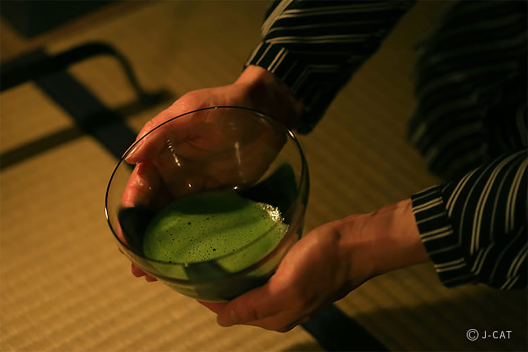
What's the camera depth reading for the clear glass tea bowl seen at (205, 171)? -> Approx. 588 millimetres.
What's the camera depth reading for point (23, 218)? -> Approx. 743 millimetres.
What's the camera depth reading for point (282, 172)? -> Approx. 560 millimetres.
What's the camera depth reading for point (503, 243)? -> Approx. 543 millimetres.
